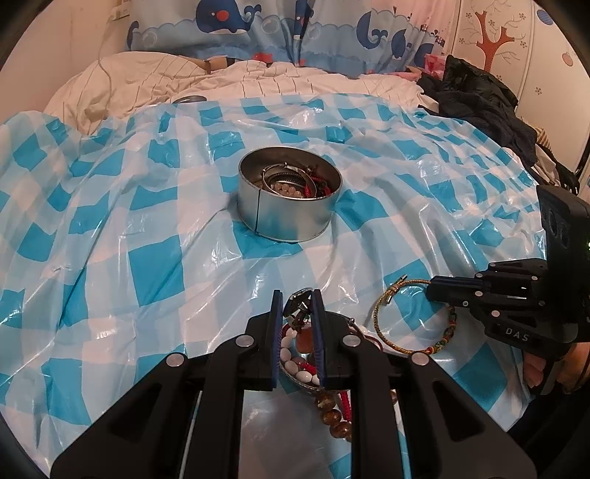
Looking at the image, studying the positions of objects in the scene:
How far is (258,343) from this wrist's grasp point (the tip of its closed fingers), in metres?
0.05

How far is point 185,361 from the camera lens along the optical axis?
6.7 centimetres

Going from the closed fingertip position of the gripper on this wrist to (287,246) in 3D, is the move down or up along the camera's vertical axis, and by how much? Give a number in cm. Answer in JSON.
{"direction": "up", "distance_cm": 2.9}

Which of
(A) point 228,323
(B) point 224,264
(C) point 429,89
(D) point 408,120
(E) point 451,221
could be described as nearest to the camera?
(A) point 228,323

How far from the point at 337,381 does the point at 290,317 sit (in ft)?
0.18

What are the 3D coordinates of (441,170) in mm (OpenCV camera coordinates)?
(241, -114, 300)

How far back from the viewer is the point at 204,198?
22.2 centimetres

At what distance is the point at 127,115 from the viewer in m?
0.46

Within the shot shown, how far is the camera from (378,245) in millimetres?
202

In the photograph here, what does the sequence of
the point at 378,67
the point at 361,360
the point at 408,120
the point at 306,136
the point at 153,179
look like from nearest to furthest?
the point at 361,360, the point at 153,179, the point at 306,136, the point at 408,120, the point at 378,67

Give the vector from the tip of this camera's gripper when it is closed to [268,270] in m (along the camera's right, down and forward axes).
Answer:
(-0.020, -0.010, 0.053)

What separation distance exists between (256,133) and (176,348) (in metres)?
0.33

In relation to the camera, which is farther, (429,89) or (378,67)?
(378,67)

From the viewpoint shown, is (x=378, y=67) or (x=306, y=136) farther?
(x=378, y=67)

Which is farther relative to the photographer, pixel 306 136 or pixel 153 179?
pixel 306 136

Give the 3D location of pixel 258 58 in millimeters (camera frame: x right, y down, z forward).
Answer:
(-150, -782, 736)

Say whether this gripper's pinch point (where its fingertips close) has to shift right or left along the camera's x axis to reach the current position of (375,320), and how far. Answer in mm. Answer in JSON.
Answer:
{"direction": "right", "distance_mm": 65}

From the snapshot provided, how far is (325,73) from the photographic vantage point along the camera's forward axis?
0.76 metres

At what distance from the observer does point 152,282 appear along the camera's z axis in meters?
0.17

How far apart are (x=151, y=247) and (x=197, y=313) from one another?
8.1 centimetres

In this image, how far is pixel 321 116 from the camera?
401 millimetres

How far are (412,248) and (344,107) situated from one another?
0.44m

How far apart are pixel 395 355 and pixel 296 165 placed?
0.717ft

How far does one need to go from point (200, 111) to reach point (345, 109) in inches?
13.63

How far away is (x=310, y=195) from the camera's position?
24.4 cm

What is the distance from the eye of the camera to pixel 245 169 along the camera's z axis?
0.21m

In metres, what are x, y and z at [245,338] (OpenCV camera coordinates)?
(-0.019, 0.038, 0.082)
